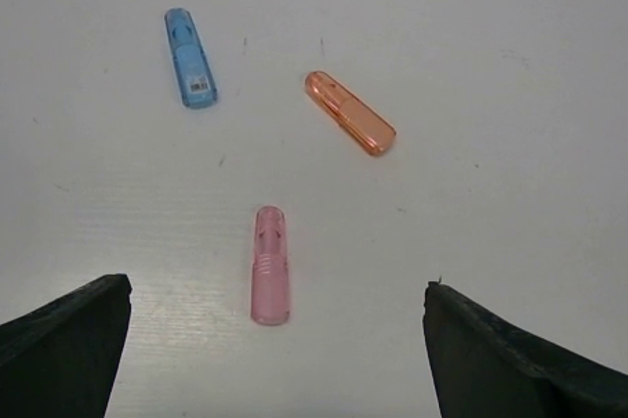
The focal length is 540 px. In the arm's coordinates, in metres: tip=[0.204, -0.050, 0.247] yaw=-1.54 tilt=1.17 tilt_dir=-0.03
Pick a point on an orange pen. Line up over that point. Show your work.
Orange pen: at (373, 133)
Where the gripper would land: (233, 351)
Gap right in the image ≈ 0.099 m
Gap up in the image ≈ 0.166 m
Image right, in the arm's axes = (cos(yaw), sin(yaw)) = (cos(-1.54), sin(-1.54)) = (0.031, -1.000)
Image up, in the arm's axes = (-sin(yaw), cos(yaw)) = (1.000, 0.031)
Move = gap right × image right + gap up × image up = 0.099 × (0.031, -1.000) + 0.166 × (1.000, 0.031) = (0.169, -0.094) m
New position = tip + move = (0.204, -0.050) + (0.169, -0.094) = (0.373, -0.144) m
Distance to move = √(0.169² + (-0.094)²) = 0.193 m
Lined up already (within 0.02 m)? 0.193 ≥ 0.02, so no
